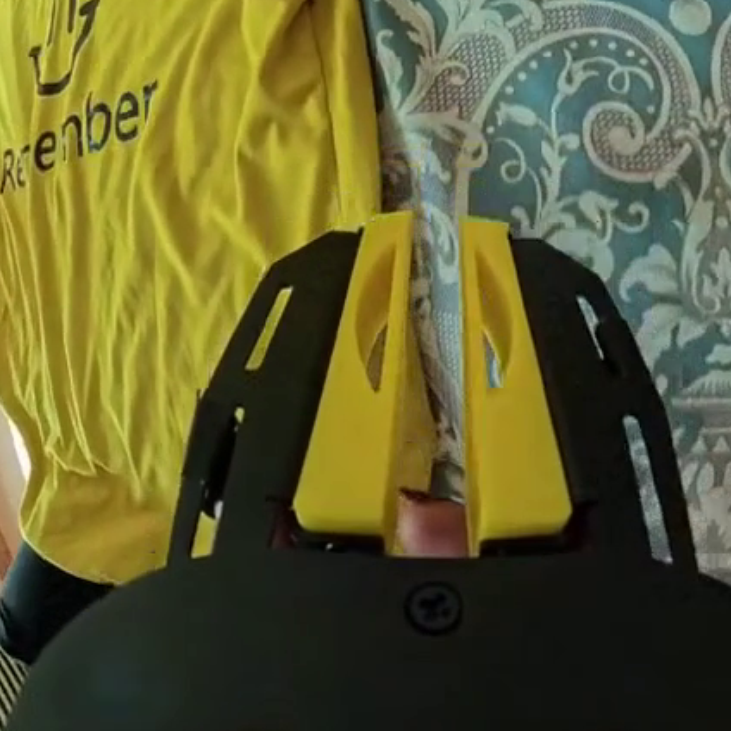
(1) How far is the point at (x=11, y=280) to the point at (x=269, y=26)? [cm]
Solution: Roughly 48.9 cm in a straight line.
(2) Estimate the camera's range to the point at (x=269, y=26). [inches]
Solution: Its depth is about 9.1 in.
